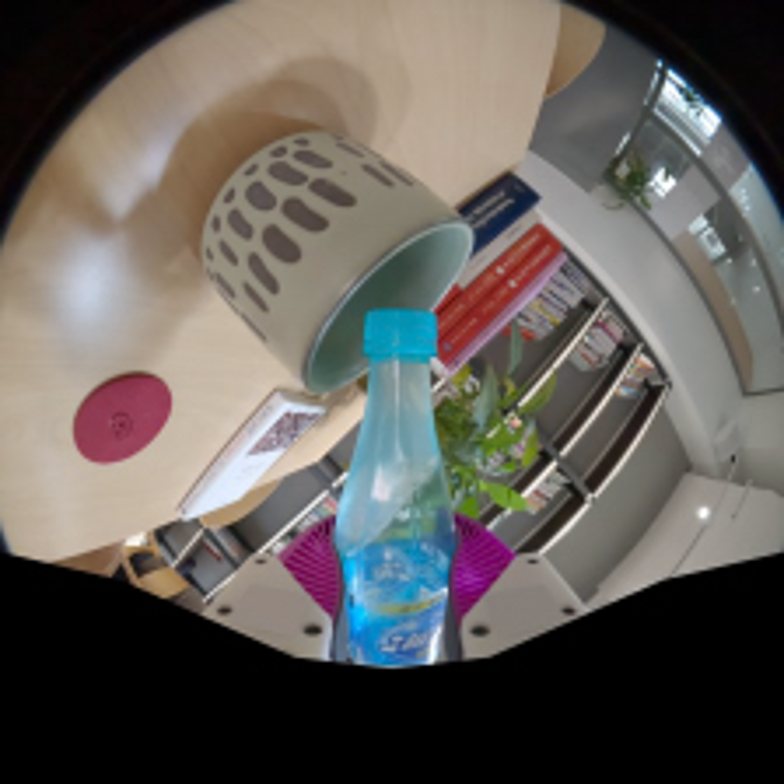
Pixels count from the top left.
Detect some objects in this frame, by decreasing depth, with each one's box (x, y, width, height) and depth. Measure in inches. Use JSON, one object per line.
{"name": "bookshelf", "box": [154, 518, 98, 84], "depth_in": 83.7}
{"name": "bookshelf", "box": [476, 248, 196, 308], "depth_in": 63.1}
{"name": "white QR code sign", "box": [178, 392, 148, 126], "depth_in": 13.8}
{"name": "red book", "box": [438, 238, 129, 133], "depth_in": 11.5}
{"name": "red book", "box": [438, 224, 115, 112], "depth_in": 11.3}
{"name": "dark blue book", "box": [458, 175, 81, 81], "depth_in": 11.0}
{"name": "white spotted pot", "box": [203, 130, 269, 262], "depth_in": 3.1}

